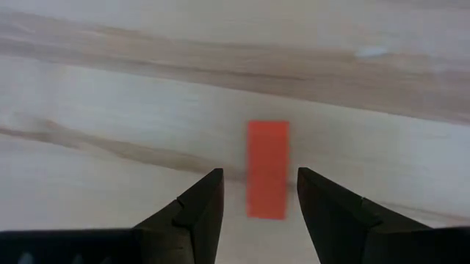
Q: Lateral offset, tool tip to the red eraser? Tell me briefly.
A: The side-to-side move that centers the gripper on the red eraser is 7 mm right.
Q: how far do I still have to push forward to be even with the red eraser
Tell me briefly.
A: To be level with the red eraser, the gripper must still advance 16 mm.
